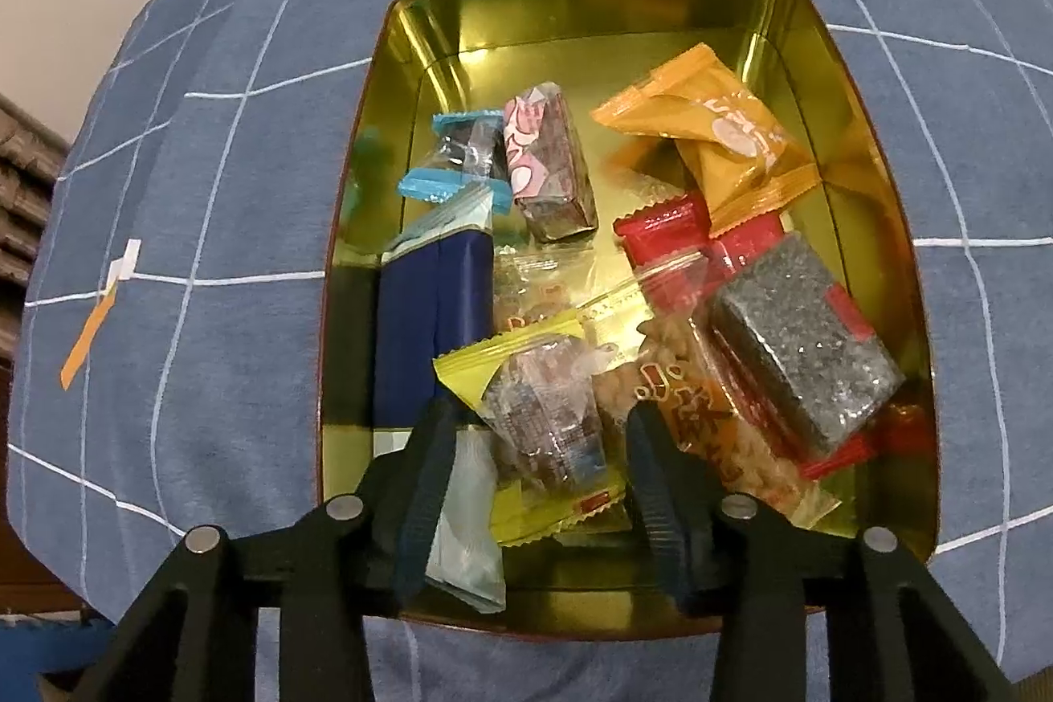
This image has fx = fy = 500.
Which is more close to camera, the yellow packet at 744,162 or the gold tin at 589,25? the yellow packet
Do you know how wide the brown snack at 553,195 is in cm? approximately 2.6 centimeters
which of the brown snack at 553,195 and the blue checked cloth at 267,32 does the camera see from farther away the blue checked cloth
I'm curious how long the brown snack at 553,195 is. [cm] approximately 5.5 centimeters
